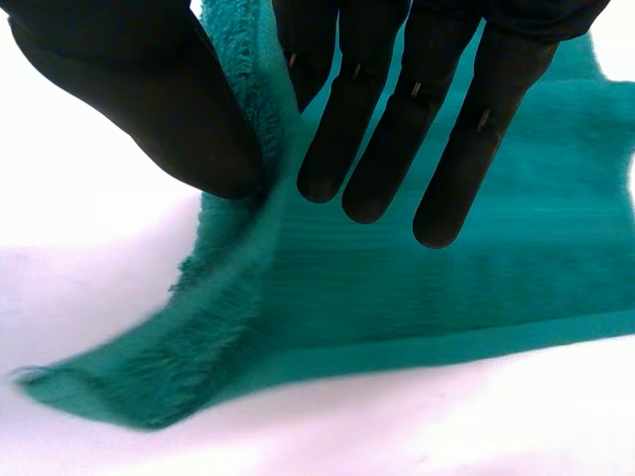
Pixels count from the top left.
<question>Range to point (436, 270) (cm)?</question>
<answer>That's 23.9 centimetres.</answer>
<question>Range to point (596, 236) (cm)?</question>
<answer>Its depth is about 26.0 centimetres.</answer>
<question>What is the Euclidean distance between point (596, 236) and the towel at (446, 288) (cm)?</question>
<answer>I'd say 11.6 centimetres.</answer>
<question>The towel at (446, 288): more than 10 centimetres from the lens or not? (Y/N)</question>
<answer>Y.</answer>
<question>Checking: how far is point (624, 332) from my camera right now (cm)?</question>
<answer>Looks like 25.0 centimetres.</answer>
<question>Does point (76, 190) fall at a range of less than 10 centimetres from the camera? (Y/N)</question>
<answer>N.</answer>
